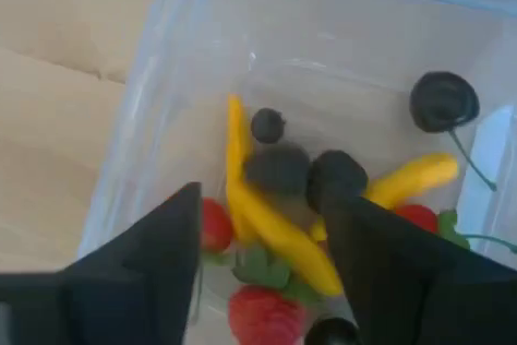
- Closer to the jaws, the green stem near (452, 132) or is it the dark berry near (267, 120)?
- The dark berry
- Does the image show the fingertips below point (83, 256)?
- No
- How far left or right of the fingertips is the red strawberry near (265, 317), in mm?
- Right by 4 millimetres
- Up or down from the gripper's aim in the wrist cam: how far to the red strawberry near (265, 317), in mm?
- Down by 57 millimetres
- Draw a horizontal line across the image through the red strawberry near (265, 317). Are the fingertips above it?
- Yes
